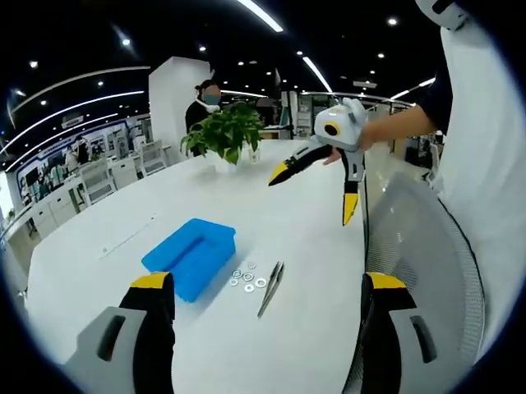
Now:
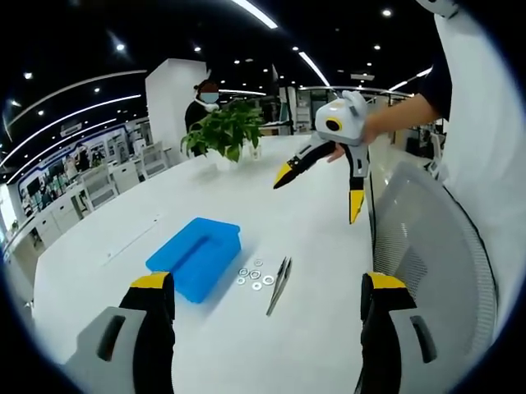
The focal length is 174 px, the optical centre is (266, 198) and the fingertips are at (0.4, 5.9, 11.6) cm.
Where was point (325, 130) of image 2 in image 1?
[323, 134]
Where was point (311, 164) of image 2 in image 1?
[307, 165]
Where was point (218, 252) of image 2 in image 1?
[212, 253]
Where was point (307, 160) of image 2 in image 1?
[304, 161]
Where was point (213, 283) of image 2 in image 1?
[206, 283]
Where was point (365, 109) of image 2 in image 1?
[363, 116]
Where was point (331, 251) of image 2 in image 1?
[324, 257]
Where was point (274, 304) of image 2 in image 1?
[265, 306]
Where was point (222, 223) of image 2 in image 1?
[218, 225]
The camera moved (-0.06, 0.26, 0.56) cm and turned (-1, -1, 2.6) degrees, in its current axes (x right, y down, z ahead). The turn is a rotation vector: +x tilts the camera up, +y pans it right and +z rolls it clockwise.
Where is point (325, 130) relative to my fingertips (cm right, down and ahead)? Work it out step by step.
Same point in image 1: (323, 134)
Lens distortion: small
With the camera's turn undone = (323, 134) rotated by (1, 1, -2.6) degrees = (324, 128)
Parallax in y = 128 - 130 = -2 px, too small to triangulate
Depth by eye ≈ 25.2 cm
Right of the camera ≈ 9.4 cm
Down from the camera ≈ -10.9 cm
From the fingertips = (right, down, depth) - fingertips = (9.4, -10.9, 25.2) - (0.4, 5.9, 11.6) = (9.0, -16.8, 13.6) cm
Would closing now pinch that exact spot? no
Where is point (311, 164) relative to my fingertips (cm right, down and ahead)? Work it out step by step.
Same point in image 1: (307, 165)
Lens distortion: small
With the camera's turn undone = (307, 165) rotated by (1, 1, -2.6) degrees = (309, 160)
Parallax in y = 160 - 164 = -4 px, too small to triangulate
Depth by eye ≈ 29.8 cm
Right of the camera ≈ 7.9 cm
Down from the camera ≈ -6.0 cm
From the fingertips = (right, down, depth) - fingertips = (7.9, -6.0, 29.8) - (0.4, 5.9, 11.6) = (7.5, -11.9, 18.2) cm
Would closing now pinch that exact spot? no
